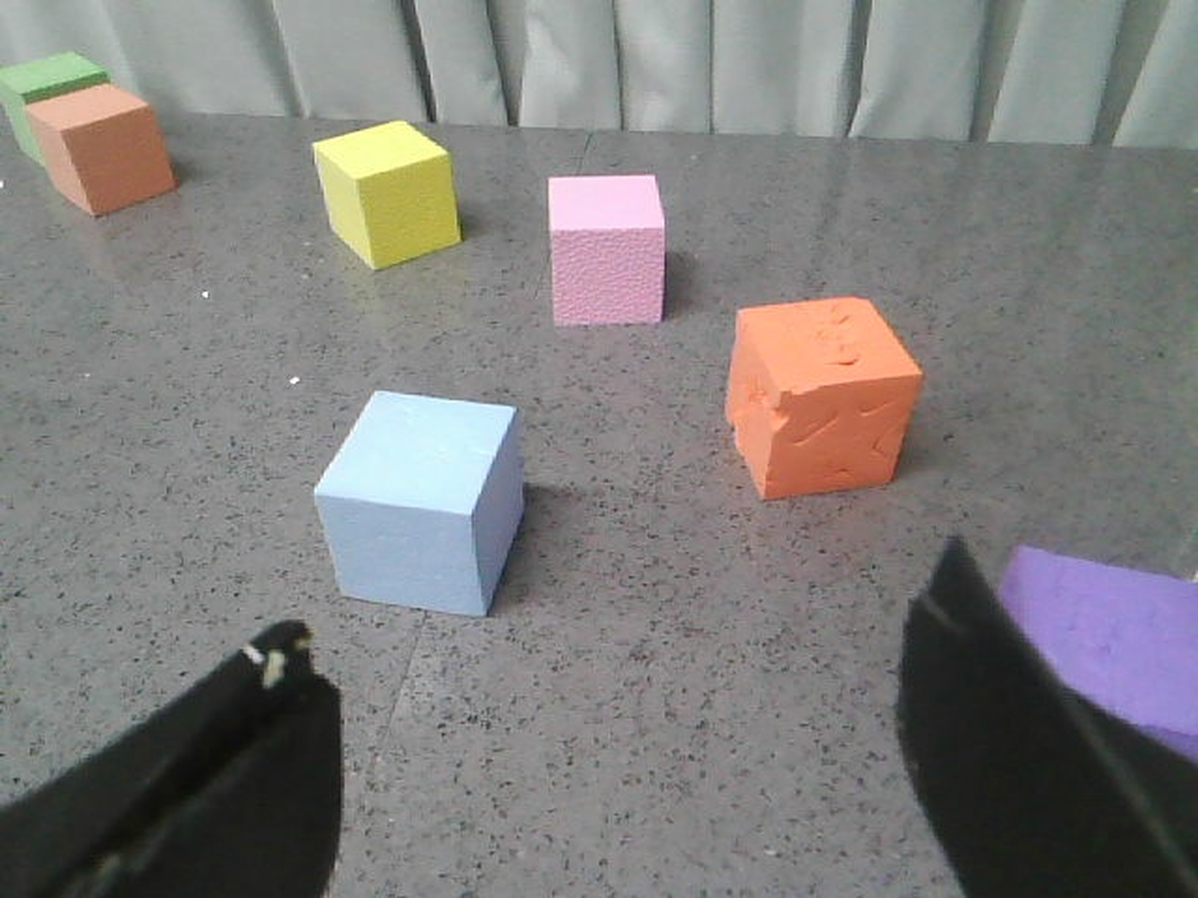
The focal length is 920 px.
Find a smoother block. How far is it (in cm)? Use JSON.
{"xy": [98, 135], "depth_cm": 59.6}
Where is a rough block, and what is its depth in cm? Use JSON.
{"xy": [605, 219], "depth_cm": 48.2}
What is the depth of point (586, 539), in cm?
38.9
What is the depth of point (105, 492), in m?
0.415
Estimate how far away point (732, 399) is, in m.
0.431
